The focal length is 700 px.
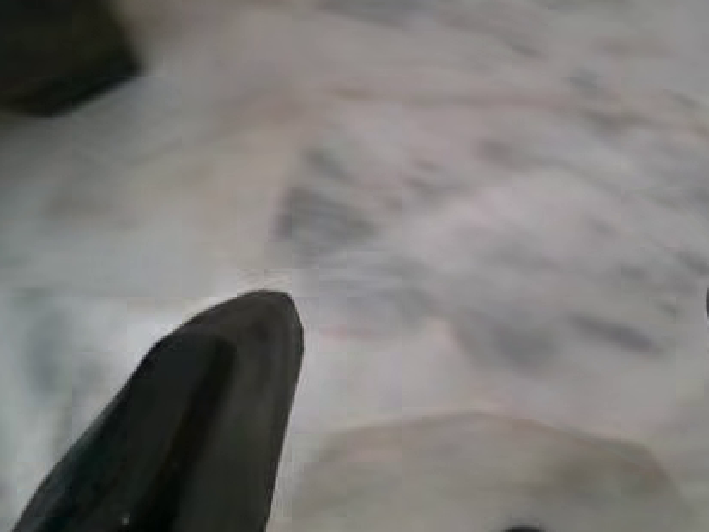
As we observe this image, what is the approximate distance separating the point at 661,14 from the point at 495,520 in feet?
1.830

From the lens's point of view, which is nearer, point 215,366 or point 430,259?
point 215,366

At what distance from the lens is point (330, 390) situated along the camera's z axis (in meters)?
0.673

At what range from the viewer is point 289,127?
0.780 meters

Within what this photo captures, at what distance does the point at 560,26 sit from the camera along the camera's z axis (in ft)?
2.418

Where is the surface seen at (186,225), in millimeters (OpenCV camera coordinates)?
(-190, -45, 797)

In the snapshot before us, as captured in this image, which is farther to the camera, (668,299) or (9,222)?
(9,222)

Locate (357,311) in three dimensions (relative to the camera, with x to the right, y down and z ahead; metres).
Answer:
(0.004, 0.045, 0.682)

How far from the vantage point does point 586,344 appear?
0.619 meters

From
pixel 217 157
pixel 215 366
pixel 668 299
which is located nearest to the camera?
pixel 215 366

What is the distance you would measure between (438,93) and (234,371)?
705 millimetres

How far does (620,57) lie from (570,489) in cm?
44.6

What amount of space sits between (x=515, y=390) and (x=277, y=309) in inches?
22.34

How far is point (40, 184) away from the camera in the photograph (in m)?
0.863

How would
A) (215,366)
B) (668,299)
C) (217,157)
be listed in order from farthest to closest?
(217,157)
(668,299)
(215,366)

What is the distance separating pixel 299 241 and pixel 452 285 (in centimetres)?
17.5

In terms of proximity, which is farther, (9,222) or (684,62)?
(9,222)

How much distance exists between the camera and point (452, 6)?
2.505 ft

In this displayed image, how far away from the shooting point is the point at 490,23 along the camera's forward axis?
2.467ft

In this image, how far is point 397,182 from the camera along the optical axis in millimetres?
717

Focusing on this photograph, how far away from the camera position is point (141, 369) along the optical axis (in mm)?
73

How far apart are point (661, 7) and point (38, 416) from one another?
0.829 metres

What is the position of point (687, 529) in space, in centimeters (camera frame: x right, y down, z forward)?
(28.9, 22.9, 57.9)
